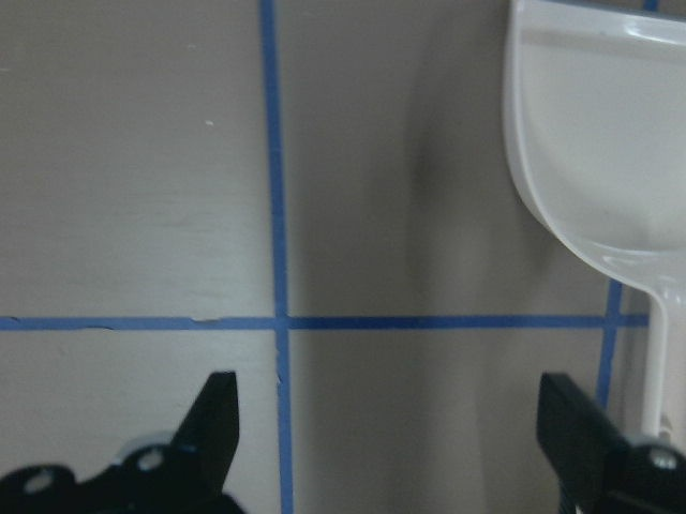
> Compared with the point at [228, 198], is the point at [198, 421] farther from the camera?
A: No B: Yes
A
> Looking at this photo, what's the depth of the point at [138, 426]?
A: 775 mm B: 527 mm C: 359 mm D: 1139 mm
C
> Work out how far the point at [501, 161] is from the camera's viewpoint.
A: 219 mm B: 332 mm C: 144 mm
B
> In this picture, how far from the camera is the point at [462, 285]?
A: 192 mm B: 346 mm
B
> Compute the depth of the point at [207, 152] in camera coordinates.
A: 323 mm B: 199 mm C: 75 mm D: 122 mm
A
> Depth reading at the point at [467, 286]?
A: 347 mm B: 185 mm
A
